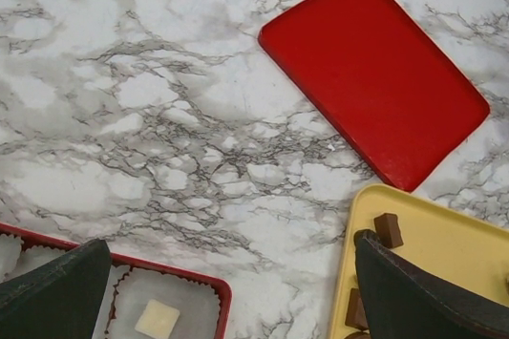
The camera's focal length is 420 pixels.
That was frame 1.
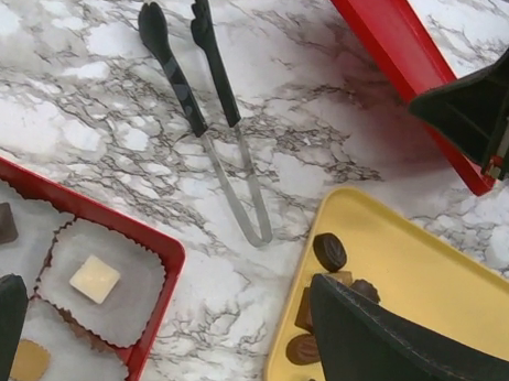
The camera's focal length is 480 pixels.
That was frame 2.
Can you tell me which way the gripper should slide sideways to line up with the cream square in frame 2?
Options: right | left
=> left
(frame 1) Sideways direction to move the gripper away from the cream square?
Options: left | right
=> right
